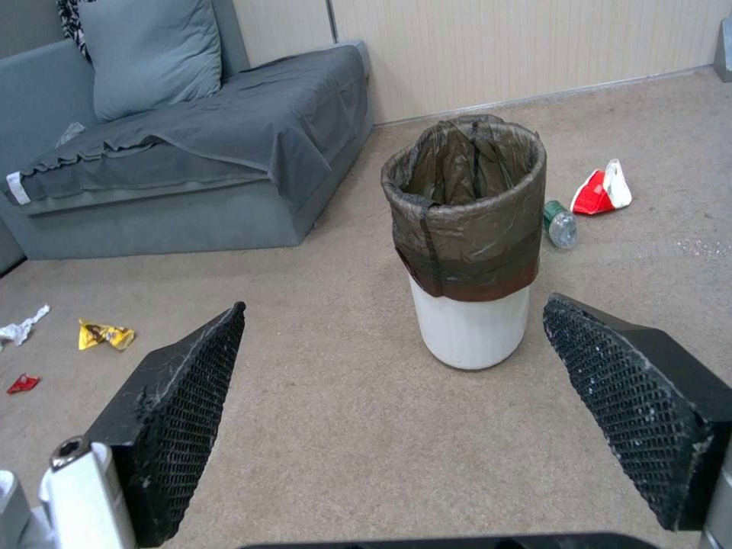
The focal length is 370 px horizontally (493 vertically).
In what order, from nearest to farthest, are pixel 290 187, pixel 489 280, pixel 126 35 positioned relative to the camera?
pixel 489 280
pixel 290 187
pixel 126 35

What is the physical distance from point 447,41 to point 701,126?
0.855 meters

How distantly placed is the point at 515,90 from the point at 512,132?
1.059 m

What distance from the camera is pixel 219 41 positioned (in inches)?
60.63

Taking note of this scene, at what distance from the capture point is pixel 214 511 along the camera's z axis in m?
0.583

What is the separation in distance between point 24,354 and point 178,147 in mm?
631

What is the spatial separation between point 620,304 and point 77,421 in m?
1.128

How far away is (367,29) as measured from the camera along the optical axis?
5.080ft

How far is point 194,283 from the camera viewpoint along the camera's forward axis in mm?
1117

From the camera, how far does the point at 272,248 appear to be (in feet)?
3.780

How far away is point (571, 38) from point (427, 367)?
4.022 feet

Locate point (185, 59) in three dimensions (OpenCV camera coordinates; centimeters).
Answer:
(-71.1, -63.7, 145.1)

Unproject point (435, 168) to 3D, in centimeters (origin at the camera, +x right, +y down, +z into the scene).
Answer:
(13.0, -15.7, 72.0)

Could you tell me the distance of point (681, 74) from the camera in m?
1.325

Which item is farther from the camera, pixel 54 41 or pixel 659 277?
pixel 54 41

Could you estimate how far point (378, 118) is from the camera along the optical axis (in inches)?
68.39

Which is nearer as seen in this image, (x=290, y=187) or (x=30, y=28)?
(x=290, y=187)

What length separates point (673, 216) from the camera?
2.709 ft

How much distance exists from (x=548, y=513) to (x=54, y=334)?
1326mm

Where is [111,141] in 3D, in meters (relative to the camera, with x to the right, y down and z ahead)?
(-0.794, -0.316, 1.149)

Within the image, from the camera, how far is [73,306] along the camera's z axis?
1.198 metres

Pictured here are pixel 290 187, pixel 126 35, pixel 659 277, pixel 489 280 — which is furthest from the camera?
pixel 126 35
